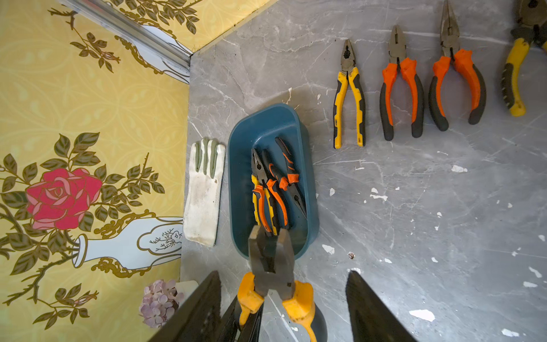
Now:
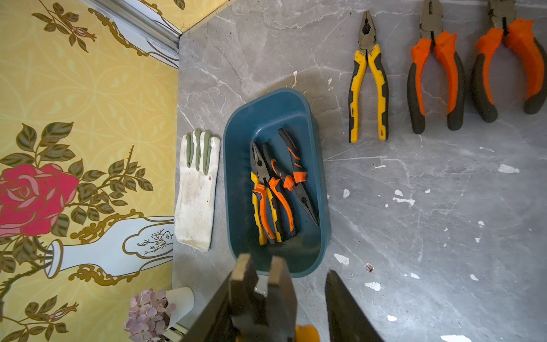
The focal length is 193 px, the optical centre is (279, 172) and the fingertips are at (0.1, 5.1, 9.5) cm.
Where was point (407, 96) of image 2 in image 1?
[380, 110]
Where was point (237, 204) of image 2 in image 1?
[239, 203]
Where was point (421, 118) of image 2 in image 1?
[390, 128]
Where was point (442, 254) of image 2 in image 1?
[409, 241]
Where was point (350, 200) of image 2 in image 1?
[335, 198]
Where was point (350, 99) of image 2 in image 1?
[334, 112]
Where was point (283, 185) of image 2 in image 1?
[279, 186]
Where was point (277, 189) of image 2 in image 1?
[273, 189]
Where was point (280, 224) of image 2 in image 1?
[276, 219]
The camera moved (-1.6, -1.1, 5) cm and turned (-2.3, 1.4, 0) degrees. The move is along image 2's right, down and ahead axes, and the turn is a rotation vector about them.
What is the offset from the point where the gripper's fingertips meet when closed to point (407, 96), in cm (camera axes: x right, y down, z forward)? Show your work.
In image 1: (380, 110)
Lens distortion: small
Without the rotation = (380, 110) rotated by (2.3, -1.4, 0) degrees = (375, 102)
Parallax in x = 375 - 407 = -32 px
Pixels from centre = 375 - 279 = 96 px
Depth = (focal length * move right - pixels from centre * move ahead) / parallax = (193 * (-1.6) - 96 * 5) / (-32) = (-308.8 - 480) / (-32) = -788.8 / (-32) = 24.6 cm
Right of the camera ~ 16.3 cm
Down from the camera ~ -9.0 cm
From the fingertips = (right, down, depth) - fingertips = (16.3, -9.0, 24.6) - (0.1, 5.1, 9.5) = (16.2, -14.1, 15.1) cm
Is that point where the fingertips would close? no
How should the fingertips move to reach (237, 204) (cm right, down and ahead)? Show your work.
In image 1: (239, 203)
Lens distortion: small
Without the rotation = (239, 203) rotated by (2.3, -1.4, 0) degrees = (234, 195)
Parallax in y = 195 - 204 = -9 px, too small to triangulate
Estimated depth ~ 33.0 cm
Right of the camera ~ -7.2 cm
Down from the camera ~ 5.2 cm
From the fingertips = (right, down, depth) - fingertips = (-7.2, 5.2, 33.0) - (0.1, 5.1, 9.5) = (-7.3, 0.1, 23.5) cm
Is that point where the fingertips would close? no
